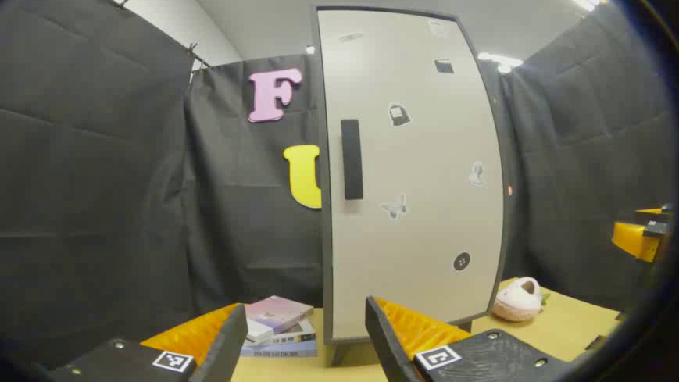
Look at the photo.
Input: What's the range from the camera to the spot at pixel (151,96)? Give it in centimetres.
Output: 84.7 cm
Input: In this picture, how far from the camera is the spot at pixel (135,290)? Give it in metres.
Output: 0.667 m
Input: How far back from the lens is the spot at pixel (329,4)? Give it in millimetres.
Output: 484 mm
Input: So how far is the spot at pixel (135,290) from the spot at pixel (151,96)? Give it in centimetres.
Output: 100.4 cm
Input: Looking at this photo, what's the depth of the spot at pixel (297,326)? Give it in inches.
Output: 26.1 in
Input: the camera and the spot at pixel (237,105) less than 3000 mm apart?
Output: yes
